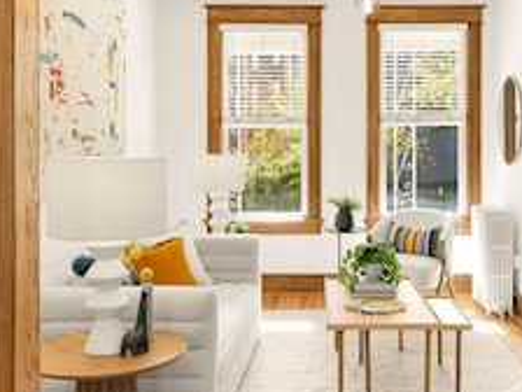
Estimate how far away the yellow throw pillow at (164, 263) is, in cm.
409.0
